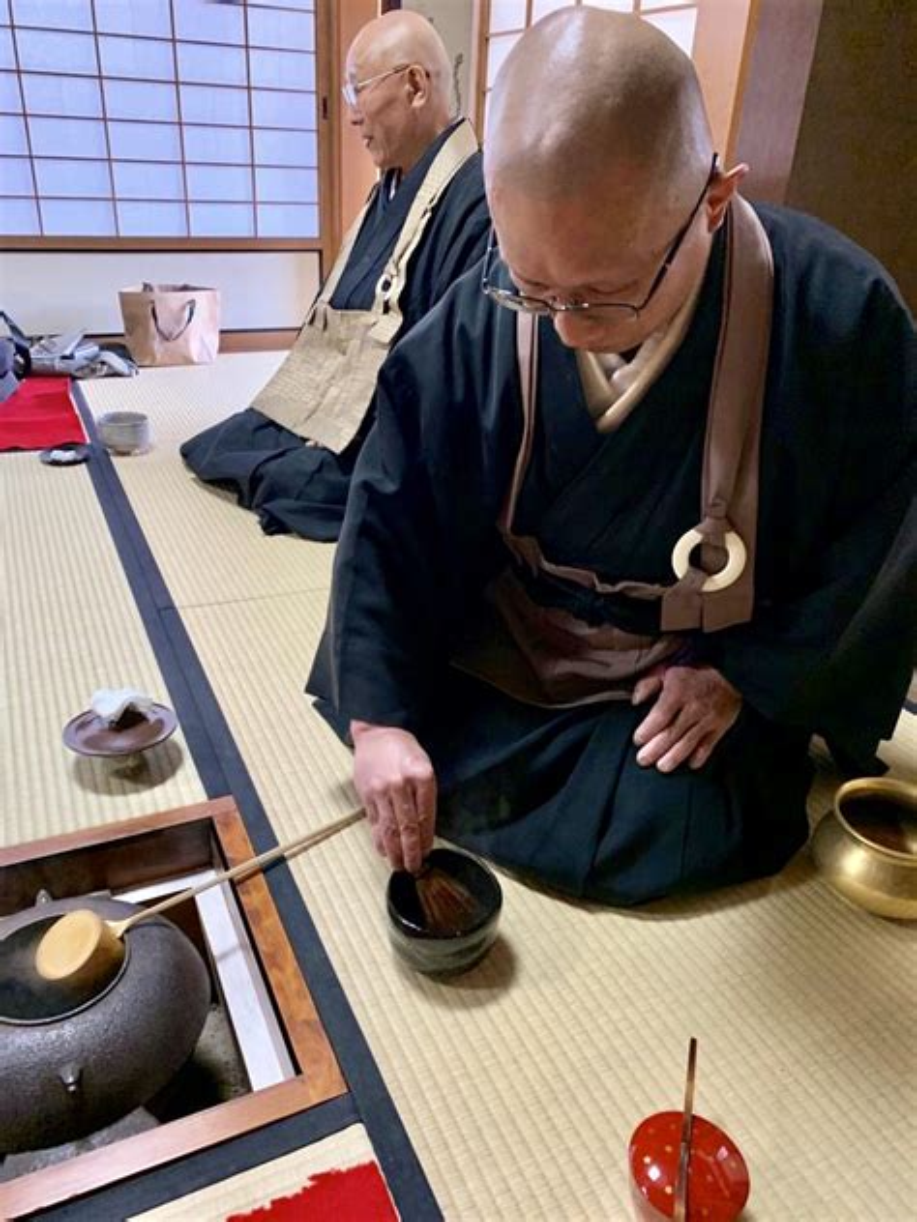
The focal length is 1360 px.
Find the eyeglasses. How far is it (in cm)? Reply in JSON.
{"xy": [589, 306], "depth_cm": 93.0}
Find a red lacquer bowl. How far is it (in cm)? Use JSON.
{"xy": [703, 1170], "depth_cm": 83.6}
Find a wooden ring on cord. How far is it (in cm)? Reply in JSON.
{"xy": [716, 577], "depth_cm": 105.1}
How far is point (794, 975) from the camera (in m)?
1.036
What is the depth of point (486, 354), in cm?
108.3
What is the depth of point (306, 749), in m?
1.285
